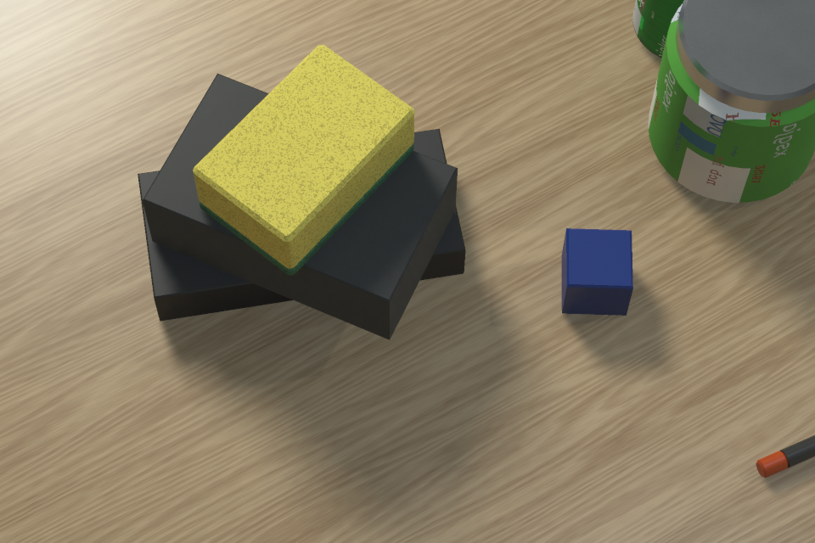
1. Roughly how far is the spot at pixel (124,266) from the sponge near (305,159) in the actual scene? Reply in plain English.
The estimated distance from the sponge near (305,159) to the spot at pixel (124,266) is 14.6 cm.
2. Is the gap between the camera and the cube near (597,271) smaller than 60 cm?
no
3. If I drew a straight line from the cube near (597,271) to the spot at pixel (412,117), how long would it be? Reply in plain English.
Straight-line distance, the cube near (597,271) to the spot at pixel (412,117): 12.5 cm.
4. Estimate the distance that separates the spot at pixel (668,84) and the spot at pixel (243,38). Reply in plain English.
The actual distance between the spot at pixel (668,84) and the spot at pixel (243,38) is close to 24.1 cm.
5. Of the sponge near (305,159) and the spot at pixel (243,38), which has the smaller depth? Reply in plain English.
Of the sponge near (305,159) and the spot at pixel (243,38), nearest the camera position is the sponge near (305,159).
